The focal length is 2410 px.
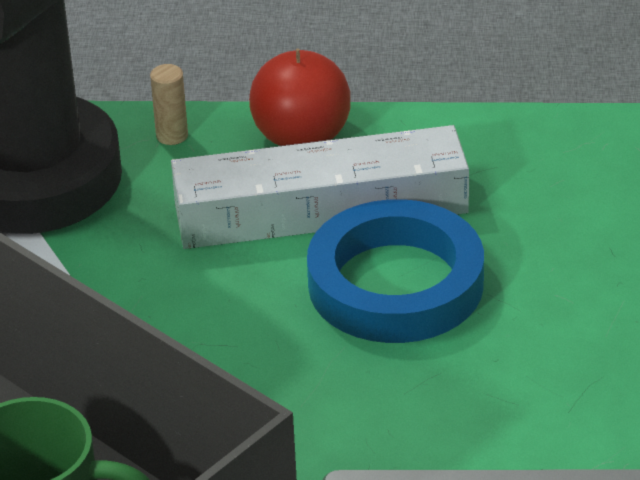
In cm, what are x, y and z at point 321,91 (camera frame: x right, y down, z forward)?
(0.1, -9.8, 158.6)

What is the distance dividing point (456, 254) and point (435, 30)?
1.503 metres

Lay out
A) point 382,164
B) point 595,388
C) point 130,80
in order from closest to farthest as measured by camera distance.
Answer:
point 595,388, point 382,164, point 130,80

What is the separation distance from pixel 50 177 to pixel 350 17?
4.877 ft

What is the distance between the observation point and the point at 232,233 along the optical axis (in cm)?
154.7

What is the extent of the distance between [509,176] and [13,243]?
1.241 ft

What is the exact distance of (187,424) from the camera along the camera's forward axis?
133.0cm

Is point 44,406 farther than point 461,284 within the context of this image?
No

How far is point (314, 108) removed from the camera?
1.584 m

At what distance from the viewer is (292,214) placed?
1.544 m

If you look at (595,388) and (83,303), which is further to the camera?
(595,388)

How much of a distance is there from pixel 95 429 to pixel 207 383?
14.0 centimetres

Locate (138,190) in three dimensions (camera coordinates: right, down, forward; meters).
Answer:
(-0.120, -0.033, 1.598)

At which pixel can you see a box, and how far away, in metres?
(314, 184), 1.535 metres

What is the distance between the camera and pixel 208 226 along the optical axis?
60.62 inches

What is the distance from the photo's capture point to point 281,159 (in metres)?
1.556

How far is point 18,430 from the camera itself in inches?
52.72

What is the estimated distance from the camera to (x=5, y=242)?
53.98 inches
